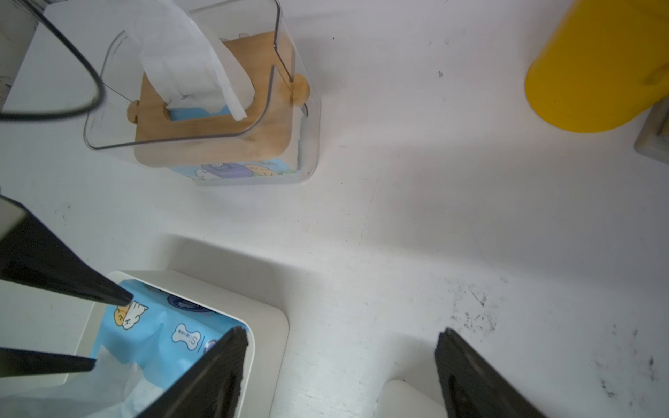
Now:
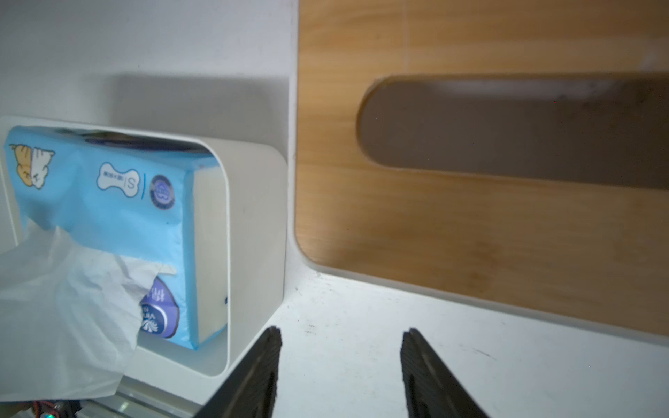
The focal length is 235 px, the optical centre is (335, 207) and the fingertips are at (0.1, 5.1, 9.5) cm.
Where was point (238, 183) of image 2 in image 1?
[258, 348]
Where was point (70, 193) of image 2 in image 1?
[151, 340]
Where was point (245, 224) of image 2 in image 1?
[256, 376]
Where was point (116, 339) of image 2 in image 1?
out of view
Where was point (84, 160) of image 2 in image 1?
[167, 318]
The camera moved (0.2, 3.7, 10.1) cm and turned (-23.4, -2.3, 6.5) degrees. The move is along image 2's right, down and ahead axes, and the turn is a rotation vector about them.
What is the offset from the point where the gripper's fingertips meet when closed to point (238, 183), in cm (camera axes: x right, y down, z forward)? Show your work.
Same point in image 1: (258, 348)
Lens distortion: small, but non-square pixels can throw off triangulation
Depth ≈ 11.2 cm
Right of the camera = (x - centre x) * depth / focal length = (238 - 335) * 11.2 / 235 = -4.6 cm
Down from the camera = (y - centre y) * depth / focal length = (183 - 207) * 11.2 / 235 = -1.1 cm
Offset = (right, down, depth) - fingertips = (-4.6, -1.1, 11.2) - (0.1, 5.1, 9.5) = (-4.7, -6.2, 1.7) cm
Between the fingers? no
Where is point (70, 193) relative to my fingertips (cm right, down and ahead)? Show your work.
Same point in image 1: (151, 340)
Lens distortion: small
Without the rotation = (151, 340) rotated by (23.4, 2.3, -6.5) degrees = (198, 246)
Disparity in x = 198 - 70 = 128 px
Pixels from centre = 198 - 335 = -137 px
Depth = (focal length * move right - pixels from centre * move ahead) / disparity = (235 * 0.2 - (-137) * 10.1) / 128 = (47 - (-1383.7)) / 128 = 1430.7 / 128 = 11.2 cm
Right of the camera = (x - centre x) * depth / focal length = (70 - 335) * 11.2 / 235 = -12.6 cm
Down from the camera = (y - centre y) * depth / focal length = (193 - 207) * 11.2 / 235 = -0.7 cm
Offset = (right, down, depth) - fingertips = (-12.6, -0.7, 11.2) - (0.1, 5.1, 9.5) = (-12.7, -5.8, 1.7) cm
Between the fingers? no
